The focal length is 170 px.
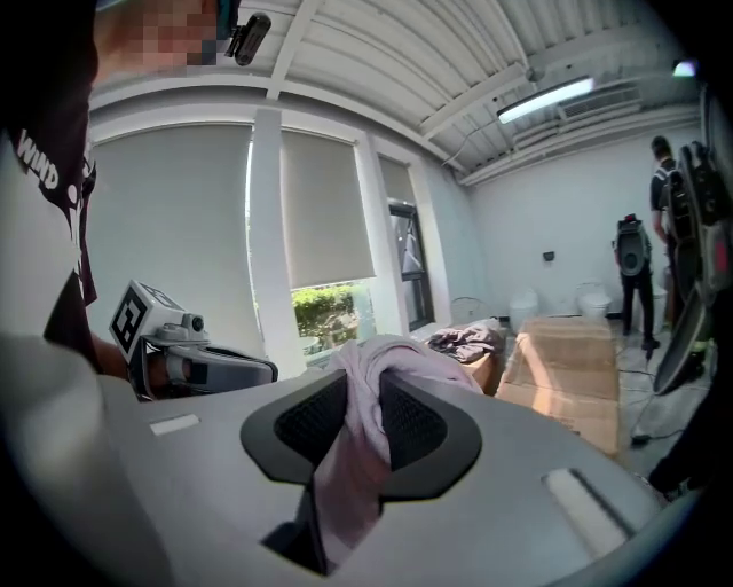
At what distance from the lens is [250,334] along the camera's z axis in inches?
37.79

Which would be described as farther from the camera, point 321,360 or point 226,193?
point 321,360

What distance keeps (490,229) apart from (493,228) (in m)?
0.044

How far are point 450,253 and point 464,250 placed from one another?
0.435 metres

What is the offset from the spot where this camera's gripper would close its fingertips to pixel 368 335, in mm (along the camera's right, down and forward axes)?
(14, 385, 1598)

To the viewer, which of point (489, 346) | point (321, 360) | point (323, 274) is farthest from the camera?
point (321, 360)

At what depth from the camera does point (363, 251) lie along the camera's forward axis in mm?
1493

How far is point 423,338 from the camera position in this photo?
5.432 feet

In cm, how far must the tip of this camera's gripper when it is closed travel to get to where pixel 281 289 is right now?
97.5

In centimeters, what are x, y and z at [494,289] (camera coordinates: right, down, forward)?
(217.9, -3.6, 260.5)

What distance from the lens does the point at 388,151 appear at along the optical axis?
1692 millimetres

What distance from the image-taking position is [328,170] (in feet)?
4.348

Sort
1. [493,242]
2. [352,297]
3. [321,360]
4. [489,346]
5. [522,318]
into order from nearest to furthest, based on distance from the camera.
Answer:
[489,346], [321,360], [352,297], [522,318], [493,242]

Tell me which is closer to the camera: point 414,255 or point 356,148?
point 356,148

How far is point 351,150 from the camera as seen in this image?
148.2cm

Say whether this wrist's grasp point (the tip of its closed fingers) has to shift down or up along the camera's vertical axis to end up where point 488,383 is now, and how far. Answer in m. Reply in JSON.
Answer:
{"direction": "down", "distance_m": 0.488}

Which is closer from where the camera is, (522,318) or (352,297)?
(352,297)

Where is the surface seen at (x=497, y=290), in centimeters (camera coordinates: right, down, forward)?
(221.9, -1.6, 256.1)

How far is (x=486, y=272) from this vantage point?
8.812 feet

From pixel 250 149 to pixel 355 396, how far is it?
169.4 cm

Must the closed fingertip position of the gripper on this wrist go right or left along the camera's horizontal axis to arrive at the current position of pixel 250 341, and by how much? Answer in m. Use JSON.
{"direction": "left", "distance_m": 0.732}

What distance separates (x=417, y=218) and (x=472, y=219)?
1.317 metres

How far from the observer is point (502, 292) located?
2.502 metres

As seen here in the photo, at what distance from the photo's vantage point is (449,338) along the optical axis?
3.309 feet

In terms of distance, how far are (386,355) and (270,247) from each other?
41.14 inches

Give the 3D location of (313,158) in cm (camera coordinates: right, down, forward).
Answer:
(-46.7, -114.3, 124.7)

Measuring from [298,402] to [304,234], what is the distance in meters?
1.292
